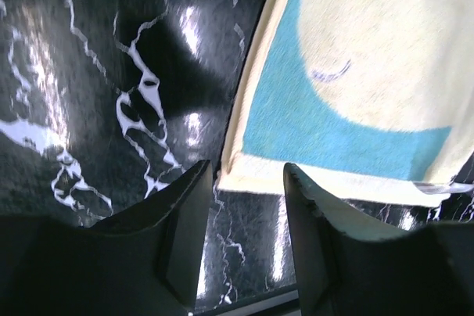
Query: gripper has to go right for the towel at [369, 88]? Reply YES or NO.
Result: YES
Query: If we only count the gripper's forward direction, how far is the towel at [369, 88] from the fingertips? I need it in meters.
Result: 0.082 meters
